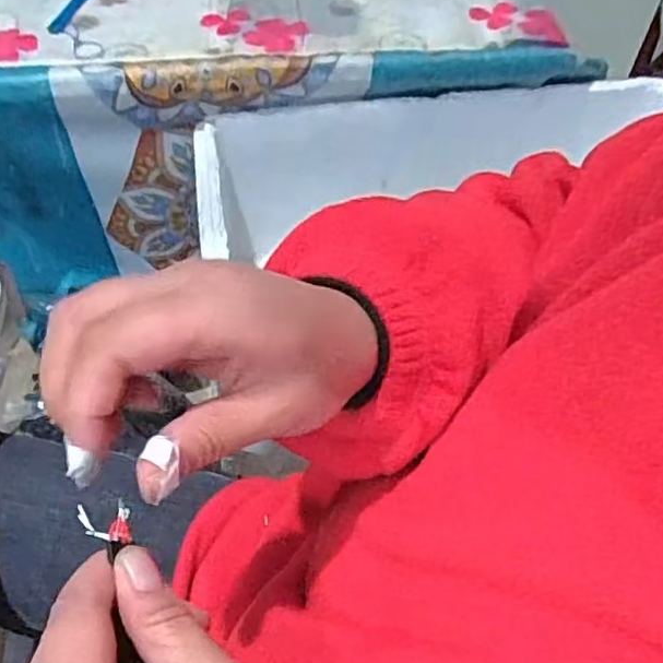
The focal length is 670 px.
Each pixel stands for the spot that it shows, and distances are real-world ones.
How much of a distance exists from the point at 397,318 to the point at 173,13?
63.1 cm

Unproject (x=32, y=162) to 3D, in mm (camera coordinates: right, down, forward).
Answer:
(-346, -181, 783)

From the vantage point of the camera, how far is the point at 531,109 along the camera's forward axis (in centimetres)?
84.5

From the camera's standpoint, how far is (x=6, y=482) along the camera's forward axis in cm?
43.9

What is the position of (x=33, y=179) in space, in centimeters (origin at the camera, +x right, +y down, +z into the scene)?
(-35.4, -16.7, 80.1)

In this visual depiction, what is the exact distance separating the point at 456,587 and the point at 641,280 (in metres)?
0.125

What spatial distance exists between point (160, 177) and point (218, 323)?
25.94 inches

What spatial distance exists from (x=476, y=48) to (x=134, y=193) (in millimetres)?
395

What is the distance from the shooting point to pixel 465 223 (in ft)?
1.090

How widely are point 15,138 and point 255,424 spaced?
0.653m

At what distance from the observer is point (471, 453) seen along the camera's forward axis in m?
0.279

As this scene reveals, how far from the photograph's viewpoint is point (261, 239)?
903mm

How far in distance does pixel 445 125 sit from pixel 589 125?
0.157 m

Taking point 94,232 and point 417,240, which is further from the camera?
point 94,232

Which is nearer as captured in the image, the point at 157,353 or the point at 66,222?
the point at 157,353

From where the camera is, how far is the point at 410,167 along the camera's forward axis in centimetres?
87.7

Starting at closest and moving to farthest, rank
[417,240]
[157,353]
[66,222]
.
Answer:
[157,353] < [417,240] < [66,222]

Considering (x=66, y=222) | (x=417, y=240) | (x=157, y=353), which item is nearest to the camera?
(x=157, y=353)

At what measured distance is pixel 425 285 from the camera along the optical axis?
0.942 ft

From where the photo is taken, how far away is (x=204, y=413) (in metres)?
0.228

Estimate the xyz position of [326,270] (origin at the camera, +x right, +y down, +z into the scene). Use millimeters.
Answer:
(-6, -20, 288)

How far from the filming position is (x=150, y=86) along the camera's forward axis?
0.721 m
